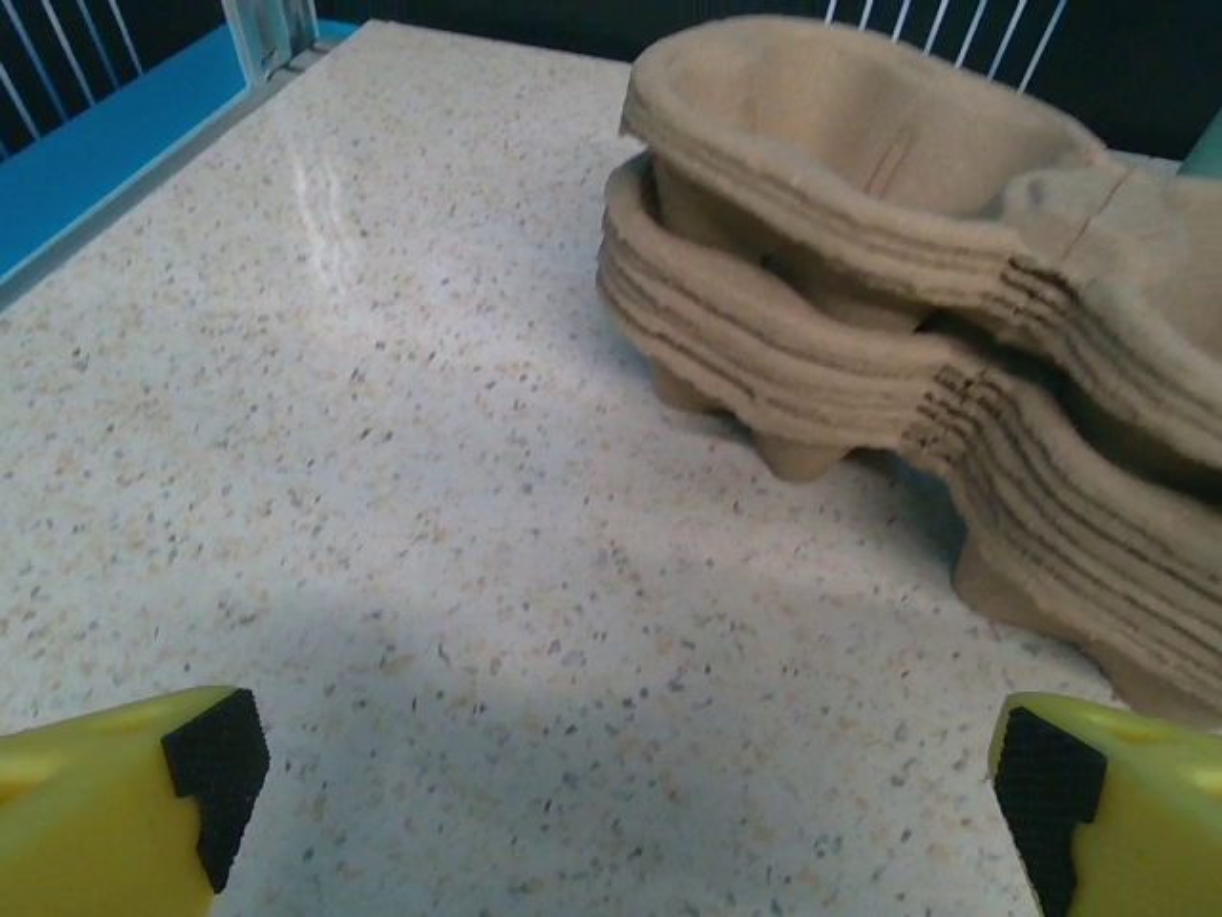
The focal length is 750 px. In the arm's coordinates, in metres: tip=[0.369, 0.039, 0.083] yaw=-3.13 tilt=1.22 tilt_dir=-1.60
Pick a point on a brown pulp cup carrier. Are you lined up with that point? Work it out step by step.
Brown pulp cup carrier: pixel (892, 182)
Where the gripper would land, going straight down: (583, 880)
Error right in the image ≈ 0.075 m
Error up in the image ≈ 0.160 m
Image right, in the arm's axes = (cos(yaw), sin(yaw)) = (cos(-3.13), sin(-3.13)) = (-1.000, -0.012)
Image up, in the arm's axes = (-sin(yaw), cos(yaw)) = (0.012, -1.000)
Move = error right × image right + error up × image up = 0.075 × (-1.000, -0.012) + 0.160 × (0.012, -1.000) = (-0.073, -0.161) m
Target = tip + move = (0.369, 0.039) + (-0.073, -0.161) = (0.296, -0.122) m
Distance to move = √((-0.073)² + (-0.161)²) = 0.177 m
Lined up (within 0.02 m)? 0.177 ≥ 0.02, so no
